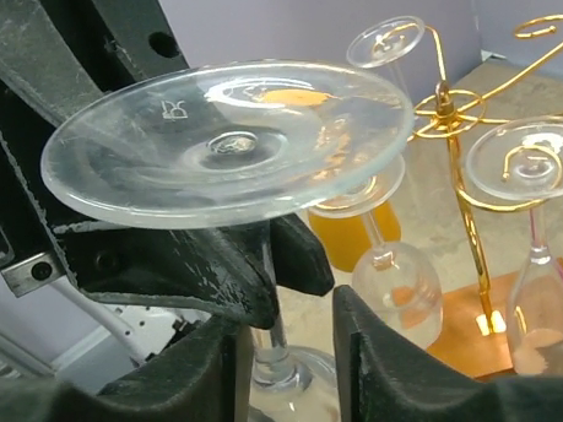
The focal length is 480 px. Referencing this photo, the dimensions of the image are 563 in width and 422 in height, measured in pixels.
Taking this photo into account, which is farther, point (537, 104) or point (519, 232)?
point (537, 104)

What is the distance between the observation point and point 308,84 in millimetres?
112

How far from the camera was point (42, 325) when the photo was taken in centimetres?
82.9

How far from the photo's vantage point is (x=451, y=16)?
3.051ft

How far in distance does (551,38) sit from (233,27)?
0.541m

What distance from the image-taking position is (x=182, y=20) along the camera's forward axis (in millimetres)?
724

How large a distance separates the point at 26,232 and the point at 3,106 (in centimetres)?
4.0

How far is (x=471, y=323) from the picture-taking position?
55.1 centimetres

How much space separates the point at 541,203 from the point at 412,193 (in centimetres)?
53.5

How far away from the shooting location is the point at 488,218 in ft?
2.212

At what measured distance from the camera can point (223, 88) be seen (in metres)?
0.116

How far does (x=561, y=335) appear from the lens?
339mm

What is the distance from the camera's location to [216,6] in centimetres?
73.8

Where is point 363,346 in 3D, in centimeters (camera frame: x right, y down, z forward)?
(1.6, 2.7, 9.2)

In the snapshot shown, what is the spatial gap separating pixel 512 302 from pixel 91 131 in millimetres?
329

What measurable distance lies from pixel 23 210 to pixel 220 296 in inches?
3.10

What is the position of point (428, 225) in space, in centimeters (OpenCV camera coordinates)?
(22.0, 2.1, 71.3)

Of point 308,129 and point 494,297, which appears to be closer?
point 308,129

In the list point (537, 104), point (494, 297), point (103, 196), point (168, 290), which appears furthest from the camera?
point (537, 104)

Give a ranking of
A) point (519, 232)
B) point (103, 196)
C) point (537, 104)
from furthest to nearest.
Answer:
point (537, 104) > point (519, 232) > point (103, 196)

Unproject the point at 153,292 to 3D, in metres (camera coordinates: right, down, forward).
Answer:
(-0.035, 0.022, 0.131)

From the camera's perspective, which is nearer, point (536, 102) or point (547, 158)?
point (547, 158)
